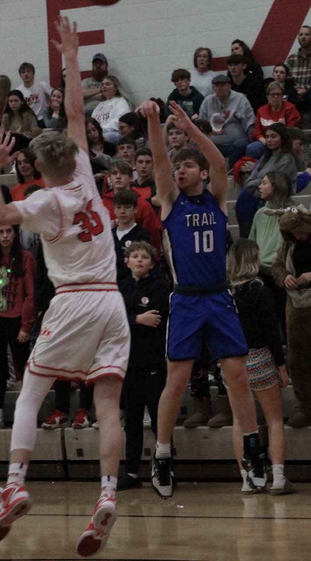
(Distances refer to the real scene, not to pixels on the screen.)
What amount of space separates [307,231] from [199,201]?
2.19m

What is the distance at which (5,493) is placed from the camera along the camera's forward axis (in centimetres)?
729

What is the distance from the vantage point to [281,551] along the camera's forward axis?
772 centimetres

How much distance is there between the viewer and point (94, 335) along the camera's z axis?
774cm

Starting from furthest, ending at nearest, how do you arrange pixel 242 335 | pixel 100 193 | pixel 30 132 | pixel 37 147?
pixel 30 132 > pixel 100 193 > pixel 242 335 > pixel 37 147

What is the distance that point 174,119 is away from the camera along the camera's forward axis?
10.1 m

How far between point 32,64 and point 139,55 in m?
1.85

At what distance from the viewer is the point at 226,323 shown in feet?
31.9

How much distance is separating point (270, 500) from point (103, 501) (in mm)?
3282

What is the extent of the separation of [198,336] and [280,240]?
4040 mm

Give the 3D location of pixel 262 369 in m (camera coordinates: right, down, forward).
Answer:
(0.76, 0.63, 11.37)

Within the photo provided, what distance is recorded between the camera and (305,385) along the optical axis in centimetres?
1184

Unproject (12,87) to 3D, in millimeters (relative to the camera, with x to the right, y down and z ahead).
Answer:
(-2259, -3062, 25359)

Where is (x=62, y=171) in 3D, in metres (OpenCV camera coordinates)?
(-0.45, -0.53, 7.73)

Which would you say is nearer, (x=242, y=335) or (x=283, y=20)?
(x=242, y=335)

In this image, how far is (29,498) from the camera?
7301 millimetres

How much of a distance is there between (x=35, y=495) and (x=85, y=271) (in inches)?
173

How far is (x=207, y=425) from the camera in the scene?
12.4 meters

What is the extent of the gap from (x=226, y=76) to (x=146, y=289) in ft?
24.7

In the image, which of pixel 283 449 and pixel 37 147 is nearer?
pixel 37 147

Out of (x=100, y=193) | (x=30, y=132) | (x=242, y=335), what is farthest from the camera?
(x=30, y=132)

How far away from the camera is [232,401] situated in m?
10.0

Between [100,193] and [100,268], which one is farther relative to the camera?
[100,193]
